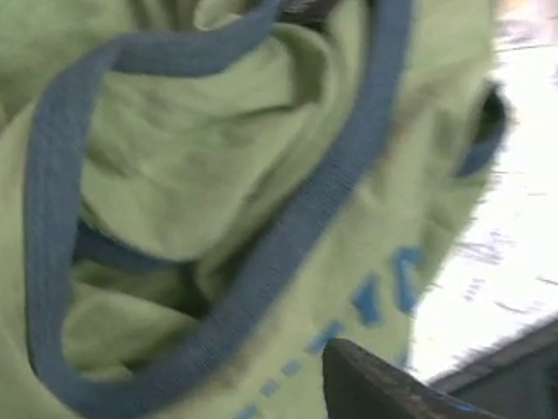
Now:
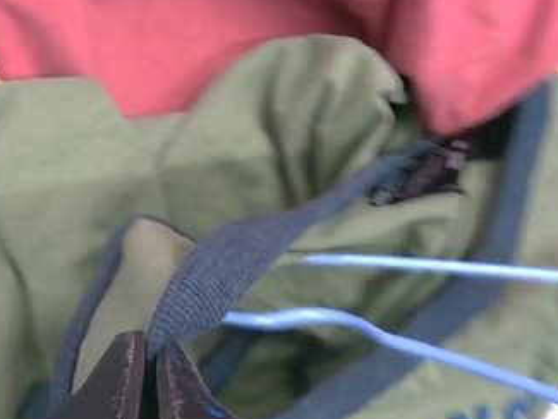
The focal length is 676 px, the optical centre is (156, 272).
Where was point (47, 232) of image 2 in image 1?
out of view
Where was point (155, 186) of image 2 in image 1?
out of view
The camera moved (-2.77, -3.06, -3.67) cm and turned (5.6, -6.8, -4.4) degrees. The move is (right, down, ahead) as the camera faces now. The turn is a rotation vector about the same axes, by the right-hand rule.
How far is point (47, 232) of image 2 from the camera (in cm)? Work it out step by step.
In image 1: out of view, so can't triangulate
Depth by eye ≈ 22.9 cm
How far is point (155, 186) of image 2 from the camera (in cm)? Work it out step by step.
In image 1: out of view, so can't triangulate
Depth by eye ≈ 24.9 cm
